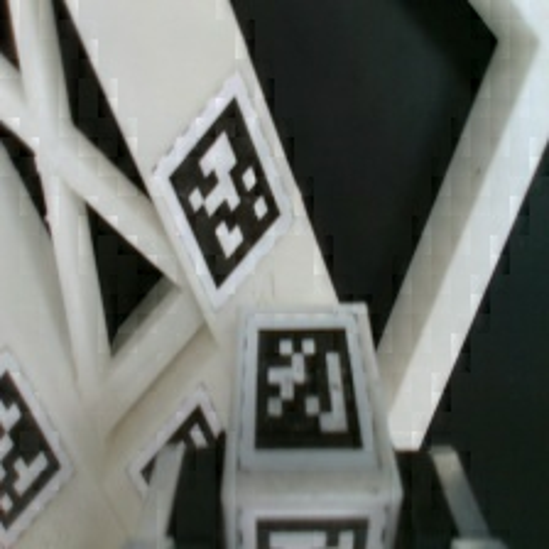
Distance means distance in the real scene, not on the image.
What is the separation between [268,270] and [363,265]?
11.8 centimetres

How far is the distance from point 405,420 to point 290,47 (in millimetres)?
118

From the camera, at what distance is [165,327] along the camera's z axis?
111 mm

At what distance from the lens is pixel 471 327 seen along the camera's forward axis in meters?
0.223

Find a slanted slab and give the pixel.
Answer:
[226,197]

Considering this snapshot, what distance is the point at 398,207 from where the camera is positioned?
206mm

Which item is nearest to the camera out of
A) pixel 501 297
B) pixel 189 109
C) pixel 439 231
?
pixel 189 109

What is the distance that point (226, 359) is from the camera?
0.107 metres

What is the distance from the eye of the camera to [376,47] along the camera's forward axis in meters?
0.191

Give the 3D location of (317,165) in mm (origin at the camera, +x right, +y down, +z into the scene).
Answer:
(20, -30, 198)

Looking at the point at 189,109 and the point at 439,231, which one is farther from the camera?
the point at 439,231

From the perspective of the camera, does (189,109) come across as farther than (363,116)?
No

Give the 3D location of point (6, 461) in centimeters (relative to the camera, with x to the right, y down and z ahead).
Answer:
(-7.6, 3.0, 10.8)

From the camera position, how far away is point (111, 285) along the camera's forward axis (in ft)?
0.649

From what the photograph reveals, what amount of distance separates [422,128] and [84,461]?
173mm

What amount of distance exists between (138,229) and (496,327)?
20.4cm

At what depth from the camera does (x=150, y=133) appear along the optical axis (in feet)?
0.314

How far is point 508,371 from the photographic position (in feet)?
0.757
